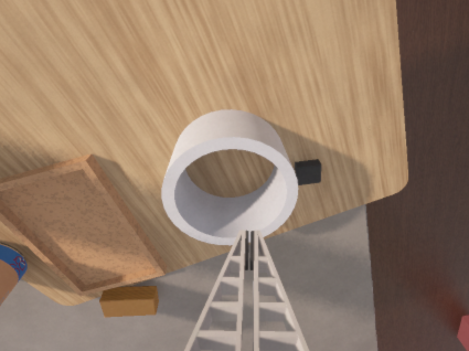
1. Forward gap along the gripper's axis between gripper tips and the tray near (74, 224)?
2.7 in.
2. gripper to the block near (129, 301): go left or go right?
Left.
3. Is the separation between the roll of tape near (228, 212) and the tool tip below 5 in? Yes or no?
Yes.
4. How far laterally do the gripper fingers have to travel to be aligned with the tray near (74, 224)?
Left by 6.2 in.
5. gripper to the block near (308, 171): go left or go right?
Right.
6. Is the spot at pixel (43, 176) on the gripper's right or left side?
Left.
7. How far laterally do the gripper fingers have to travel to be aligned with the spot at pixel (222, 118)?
Left by 0.8 in.
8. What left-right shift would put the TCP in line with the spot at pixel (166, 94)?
Left by 2.4 in.
